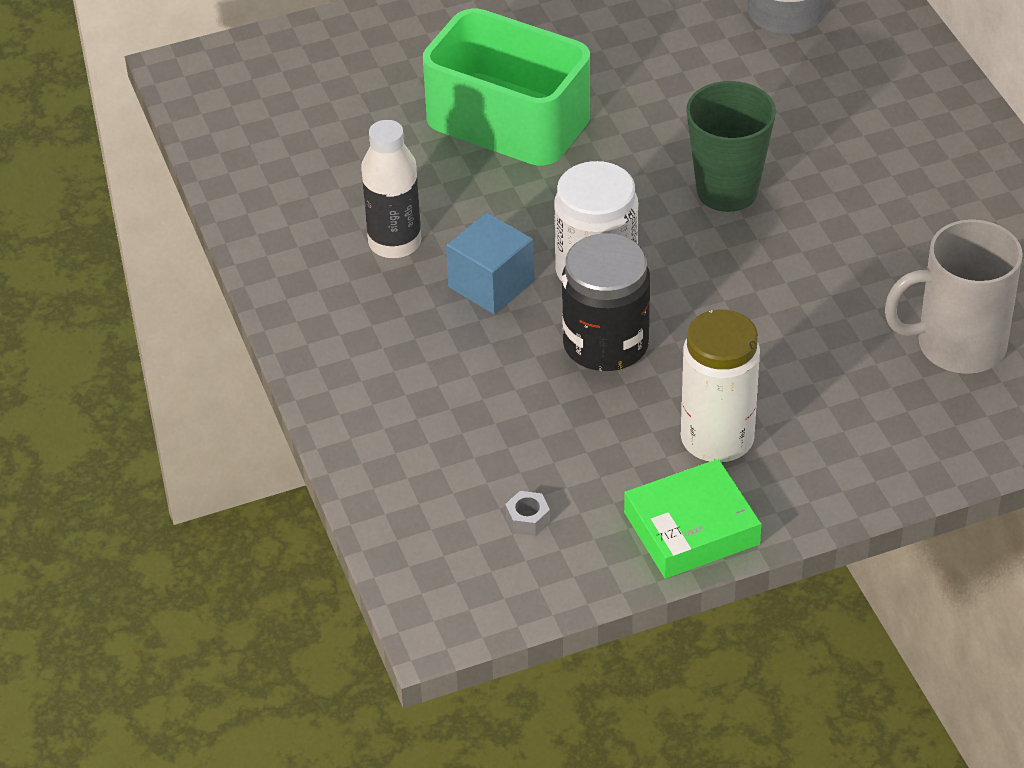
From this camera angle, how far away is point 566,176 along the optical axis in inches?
90.36

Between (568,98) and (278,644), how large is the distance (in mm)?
1070

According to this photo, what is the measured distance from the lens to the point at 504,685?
320.6cm

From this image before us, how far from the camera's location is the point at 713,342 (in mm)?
2119

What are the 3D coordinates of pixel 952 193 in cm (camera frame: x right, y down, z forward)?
(40.6, -17.5, 241.9)

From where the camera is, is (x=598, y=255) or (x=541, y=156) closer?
(x=598, y=255)

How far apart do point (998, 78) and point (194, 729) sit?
4.236 ft

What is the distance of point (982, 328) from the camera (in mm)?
2225

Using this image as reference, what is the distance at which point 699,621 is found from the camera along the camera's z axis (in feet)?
10.713

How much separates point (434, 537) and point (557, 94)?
47.9 centimetres

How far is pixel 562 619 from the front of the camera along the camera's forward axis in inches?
82.47

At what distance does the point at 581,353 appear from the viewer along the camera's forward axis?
2.264 meters

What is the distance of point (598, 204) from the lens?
7.447ft

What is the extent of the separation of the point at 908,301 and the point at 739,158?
197 millimetres

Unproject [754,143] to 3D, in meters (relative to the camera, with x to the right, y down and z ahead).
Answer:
(0.216, -0.214, 2.341)

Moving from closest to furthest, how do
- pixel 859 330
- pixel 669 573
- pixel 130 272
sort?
1. pixel 669 573
2. pixel 859 330
3. pixel 130 272

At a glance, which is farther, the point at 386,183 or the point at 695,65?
the point at 695,65
